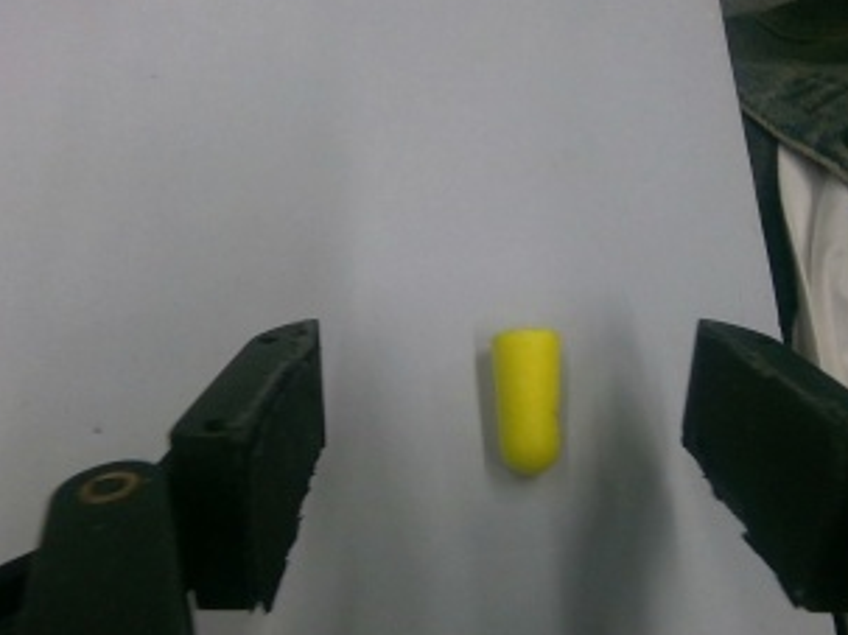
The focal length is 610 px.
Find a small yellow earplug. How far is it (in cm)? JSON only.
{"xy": [524, 348], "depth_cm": 10.7}
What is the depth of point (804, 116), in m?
0.249
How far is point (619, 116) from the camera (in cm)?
13.5
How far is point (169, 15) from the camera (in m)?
0.136
